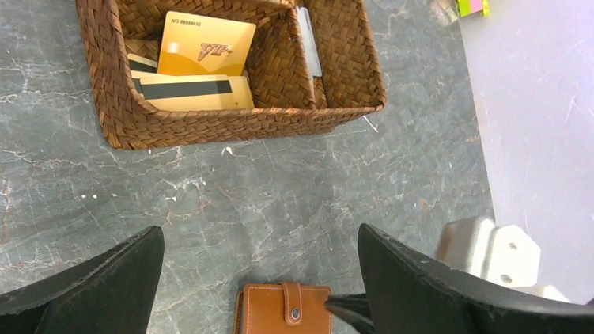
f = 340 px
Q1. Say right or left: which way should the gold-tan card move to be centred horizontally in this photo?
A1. right

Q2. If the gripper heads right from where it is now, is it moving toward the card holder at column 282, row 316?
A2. Yep

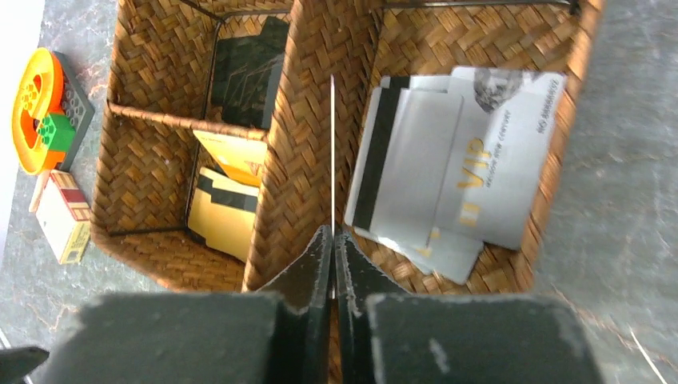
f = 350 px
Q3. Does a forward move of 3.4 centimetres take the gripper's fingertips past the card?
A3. Nope

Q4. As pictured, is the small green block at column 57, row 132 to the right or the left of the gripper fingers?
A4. left

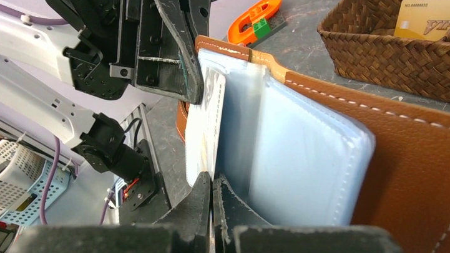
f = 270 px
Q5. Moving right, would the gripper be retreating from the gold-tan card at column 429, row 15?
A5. Nope

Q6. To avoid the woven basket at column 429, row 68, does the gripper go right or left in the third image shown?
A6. left

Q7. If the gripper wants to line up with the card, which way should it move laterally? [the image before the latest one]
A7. right

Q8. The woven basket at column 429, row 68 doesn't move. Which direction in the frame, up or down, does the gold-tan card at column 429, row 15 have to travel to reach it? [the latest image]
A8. down

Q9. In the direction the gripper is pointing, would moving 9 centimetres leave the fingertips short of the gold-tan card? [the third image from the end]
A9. Yep

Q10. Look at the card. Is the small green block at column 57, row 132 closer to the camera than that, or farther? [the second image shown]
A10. farther

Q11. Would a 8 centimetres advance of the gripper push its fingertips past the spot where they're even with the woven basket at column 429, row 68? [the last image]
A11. Nope

